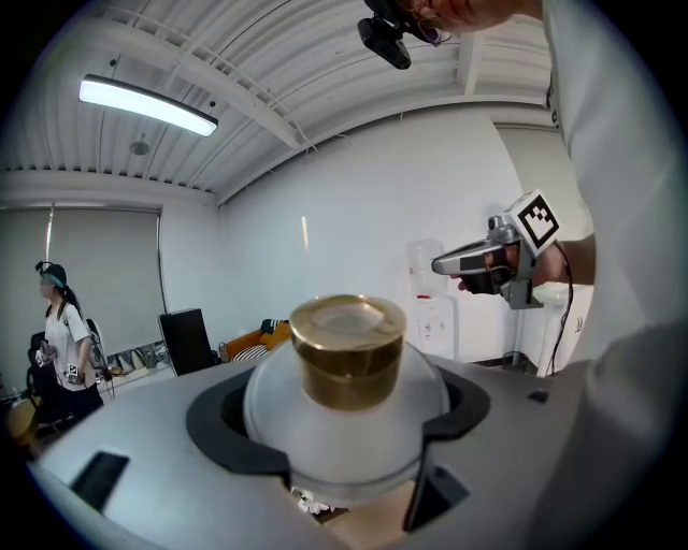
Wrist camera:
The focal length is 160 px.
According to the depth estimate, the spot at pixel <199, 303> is 2.1m from the camera.
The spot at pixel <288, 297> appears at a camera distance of 2.1m.
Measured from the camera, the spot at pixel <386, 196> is 1.5m away.
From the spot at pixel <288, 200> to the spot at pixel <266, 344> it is 1.9m.
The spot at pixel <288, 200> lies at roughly 2.0m from the camera.
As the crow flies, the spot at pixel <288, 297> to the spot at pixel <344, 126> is 2.2m.
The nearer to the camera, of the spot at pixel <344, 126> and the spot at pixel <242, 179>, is the spot at pixel <344, 126>.
